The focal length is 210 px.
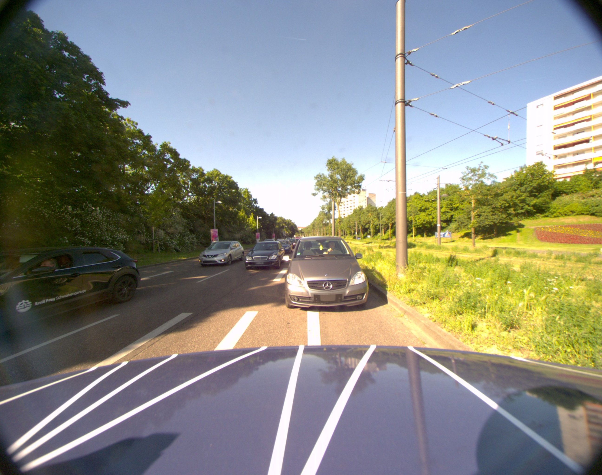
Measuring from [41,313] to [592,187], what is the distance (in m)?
64.9

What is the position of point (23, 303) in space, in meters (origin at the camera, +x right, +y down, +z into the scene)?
(-4.73, 1.08, 3.59)

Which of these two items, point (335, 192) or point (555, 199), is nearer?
point (335, 192)

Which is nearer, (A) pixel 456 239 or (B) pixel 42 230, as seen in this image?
(B) pixel 42 230

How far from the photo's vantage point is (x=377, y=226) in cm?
7827

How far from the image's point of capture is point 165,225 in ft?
74.9

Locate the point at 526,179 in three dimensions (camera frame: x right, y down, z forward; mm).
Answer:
(37092, -10062, 34987)

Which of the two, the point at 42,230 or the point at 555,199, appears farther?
the point at 555,199

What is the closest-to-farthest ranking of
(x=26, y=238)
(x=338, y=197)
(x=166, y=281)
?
1. (x=166, y=281)
2. (x=26, y=238)
3. (x=338, y=197)

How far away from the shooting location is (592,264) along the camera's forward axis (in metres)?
10.3

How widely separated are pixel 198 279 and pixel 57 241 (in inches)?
363

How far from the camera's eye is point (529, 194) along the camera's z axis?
35.2 meters

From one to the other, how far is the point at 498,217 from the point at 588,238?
8747 mm

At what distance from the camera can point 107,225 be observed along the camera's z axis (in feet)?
52.0

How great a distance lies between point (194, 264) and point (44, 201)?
9594 millimetres

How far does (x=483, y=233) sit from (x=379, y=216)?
18605 millimetres

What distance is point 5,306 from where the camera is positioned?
11.1 feet

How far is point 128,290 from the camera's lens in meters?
5.71

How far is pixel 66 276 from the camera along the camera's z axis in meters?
4.29

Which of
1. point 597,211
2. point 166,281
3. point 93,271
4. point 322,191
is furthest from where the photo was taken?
point 597,211

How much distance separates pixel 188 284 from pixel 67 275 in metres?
3.90

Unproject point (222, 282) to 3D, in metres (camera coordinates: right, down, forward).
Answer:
(-3.17, 1.70, 8.42)

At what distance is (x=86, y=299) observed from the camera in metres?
4.58
